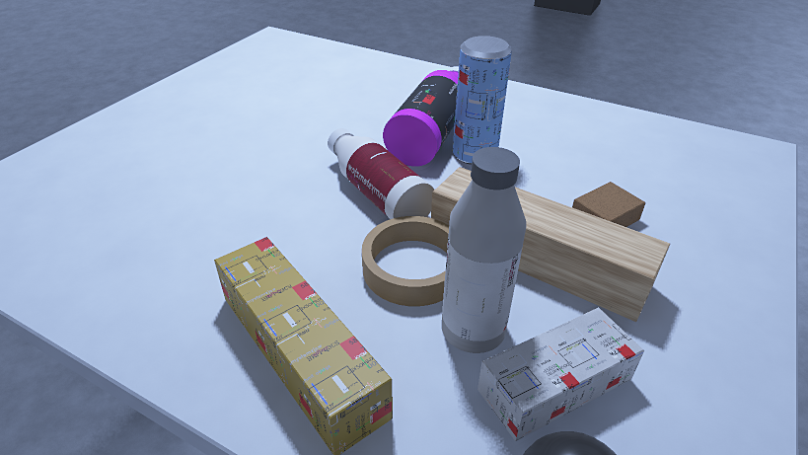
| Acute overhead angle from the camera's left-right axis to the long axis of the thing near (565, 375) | 28 deg |
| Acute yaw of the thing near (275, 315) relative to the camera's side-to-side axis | 52 deg |
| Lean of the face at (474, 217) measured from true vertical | 22 deg |
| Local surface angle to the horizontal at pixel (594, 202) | 0 deg |
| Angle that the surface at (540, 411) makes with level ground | 90 deg |
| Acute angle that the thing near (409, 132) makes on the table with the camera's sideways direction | 68 deg |
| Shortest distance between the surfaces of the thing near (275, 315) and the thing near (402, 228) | 6.0 cm |
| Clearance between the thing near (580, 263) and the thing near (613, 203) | 3.6 cm |
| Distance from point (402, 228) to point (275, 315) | 16.7 cm |
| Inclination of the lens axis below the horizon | 40 deg |
